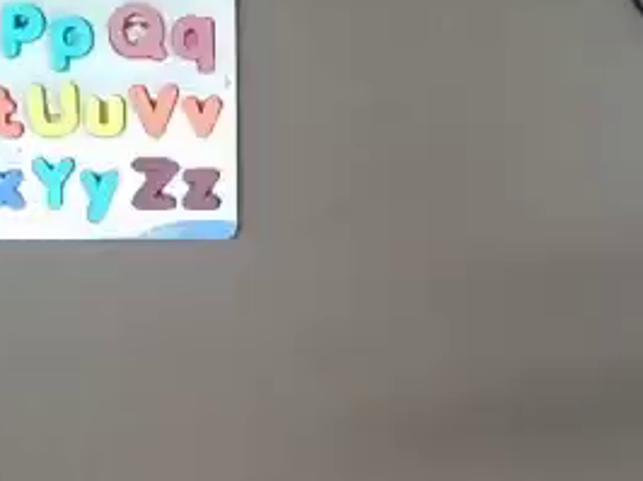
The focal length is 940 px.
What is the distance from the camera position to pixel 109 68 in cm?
60.1

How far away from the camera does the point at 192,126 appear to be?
0.603 metres

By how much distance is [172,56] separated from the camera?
1.975ft

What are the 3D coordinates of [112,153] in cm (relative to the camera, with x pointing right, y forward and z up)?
(-13.2, 60.3, 5.4)

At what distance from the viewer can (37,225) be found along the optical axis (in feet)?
1.983

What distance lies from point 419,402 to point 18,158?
0.991 ft

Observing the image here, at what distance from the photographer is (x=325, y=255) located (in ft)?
2.008

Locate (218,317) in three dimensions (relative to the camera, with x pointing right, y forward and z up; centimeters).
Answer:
(-6.7, 61.2, -5.1)

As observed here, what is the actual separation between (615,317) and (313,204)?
21.2 centimetres

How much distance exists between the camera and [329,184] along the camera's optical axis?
61.1 centimetres

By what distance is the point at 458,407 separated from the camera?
61.7 centimetres

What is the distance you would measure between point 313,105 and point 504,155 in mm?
126

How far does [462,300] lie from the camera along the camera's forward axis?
0.615m

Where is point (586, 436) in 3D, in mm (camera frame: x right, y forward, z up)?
(178, 620, -132)

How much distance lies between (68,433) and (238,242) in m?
0.170

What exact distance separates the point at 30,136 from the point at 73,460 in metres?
0.212

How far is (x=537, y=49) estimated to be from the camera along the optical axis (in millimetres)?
611

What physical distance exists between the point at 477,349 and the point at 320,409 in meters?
0.111
